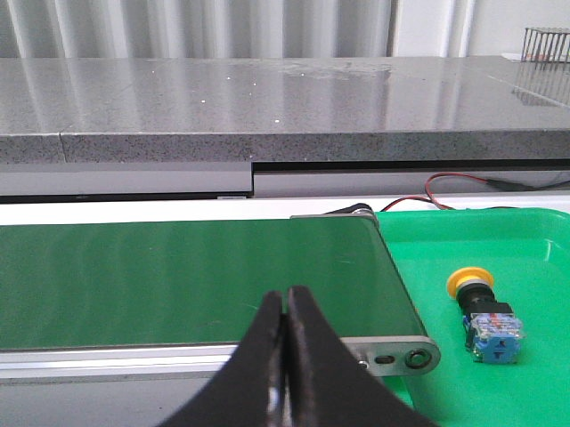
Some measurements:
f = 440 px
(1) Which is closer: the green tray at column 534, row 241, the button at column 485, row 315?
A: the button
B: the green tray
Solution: A
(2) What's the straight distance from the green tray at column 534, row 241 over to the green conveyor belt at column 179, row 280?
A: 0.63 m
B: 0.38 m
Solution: B
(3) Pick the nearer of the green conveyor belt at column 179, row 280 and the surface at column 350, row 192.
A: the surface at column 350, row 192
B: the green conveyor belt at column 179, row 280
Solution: B
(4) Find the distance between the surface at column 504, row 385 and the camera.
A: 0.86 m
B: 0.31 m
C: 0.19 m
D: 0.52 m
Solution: B
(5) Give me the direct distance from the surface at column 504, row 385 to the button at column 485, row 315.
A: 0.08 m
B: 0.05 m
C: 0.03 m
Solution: B
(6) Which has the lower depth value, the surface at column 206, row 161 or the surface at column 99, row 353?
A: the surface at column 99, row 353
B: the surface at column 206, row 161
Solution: A
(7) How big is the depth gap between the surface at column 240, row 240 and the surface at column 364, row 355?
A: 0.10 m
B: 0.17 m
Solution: A
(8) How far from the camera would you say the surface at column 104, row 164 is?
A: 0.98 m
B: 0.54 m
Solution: B
